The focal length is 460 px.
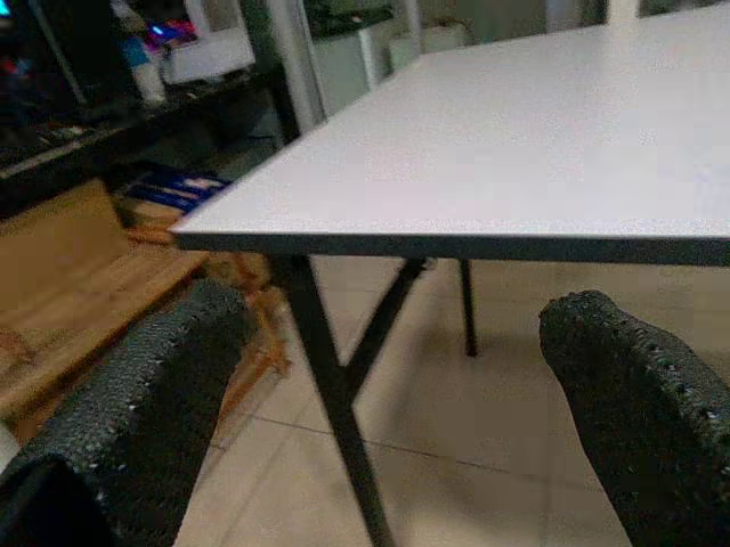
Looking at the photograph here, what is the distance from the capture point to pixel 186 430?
0.236 ft

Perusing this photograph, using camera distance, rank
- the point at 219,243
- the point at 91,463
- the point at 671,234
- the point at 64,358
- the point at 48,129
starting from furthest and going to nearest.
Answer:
1. the point at 48,129
2. the point at 64,358
3. the point at 219,243
4. the point at 671,234
5. the point at 91,463

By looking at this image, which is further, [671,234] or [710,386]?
[671,234]

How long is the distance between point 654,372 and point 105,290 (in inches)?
40.04

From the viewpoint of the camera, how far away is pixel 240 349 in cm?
9.8

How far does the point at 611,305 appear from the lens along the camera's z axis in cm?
8.9

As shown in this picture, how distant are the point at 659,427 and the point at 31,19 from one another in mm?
1286

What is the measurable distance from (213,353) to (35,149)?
114.0 centimetres

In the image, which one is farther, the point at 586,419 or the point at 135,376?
the point at 586,419

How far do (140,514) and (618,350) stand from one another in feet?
0.253

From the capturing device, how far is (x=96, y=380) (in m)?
0.064

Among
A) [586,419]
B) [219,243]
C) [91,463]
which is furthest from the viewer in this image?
[219,243]

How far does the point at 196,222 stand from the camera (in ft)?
1.388

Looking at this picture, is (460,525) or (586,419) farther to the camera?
(460,525)

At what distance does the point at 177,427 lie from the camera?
0.069 m

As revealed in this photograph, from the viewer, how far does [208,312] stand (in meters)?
0.085

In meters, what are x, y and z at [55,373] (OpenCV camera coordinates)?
(-0.485, 0.162, 0.721)

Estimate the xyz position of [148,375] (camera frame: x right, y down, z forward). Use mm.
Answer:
(-31, 15, 65)

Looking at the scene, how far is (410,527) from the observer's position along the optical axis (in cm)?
84.4

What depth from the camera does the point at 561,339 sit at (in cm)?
9.4

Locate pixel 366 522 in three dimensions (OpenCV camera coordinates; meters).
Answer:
(0.004, 0.354, 0.643)
